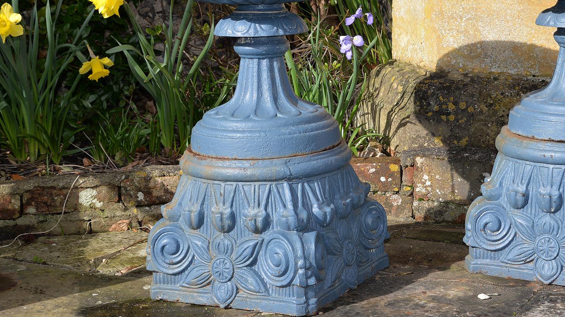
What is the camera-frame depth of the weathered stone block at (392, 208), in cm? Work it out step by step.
Edges: (369, 196), (411, 196)
Actual span parallel to the image plane: about 18.5 cm
Span in pixels = 411 - 369 = 42 px
Focal length: about 880 px
Depth = focal length * actual span / span in pixels = 880 * 18.5 / 42 = 387.6 cm
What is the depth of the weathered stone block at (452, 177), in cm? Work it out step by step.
Edges: (414, 165), (489, 172)
Actual span parallel to the image plane: about 32.3 cm
Span in pixels = sqrt((489 - 414)^2 + (172 - 165)^2) = 75 px
Depth = focal length * actual span / span in pixels = 880 * 32.3 / 75 = 379.0 cm
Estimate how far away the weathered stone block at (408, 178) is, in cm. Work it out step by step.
Edges: (408, 166), (406, 195)
Actual span parallel to the image plane: about 12.4 cm
Span in pixels = sqrt((408 - 406)^2 + (195 - 166)^2) = 29 px
Depth = focal length * actual span / span in pixels = 880 * 12.4 / 29 = 376.3 cm
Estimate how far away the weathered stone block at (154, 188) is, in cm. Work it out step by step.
Edges: (120, 186), (178, 184)
Actual span parallel to the image plane: about 24.7 cm
Span in pixels = sqrt((178 - 120)^2 + (186 - 184)^2) = 58 px
Depth = focal length * actual span / span in pixels = 880 * 24.7 / 58 = 374.8 cm
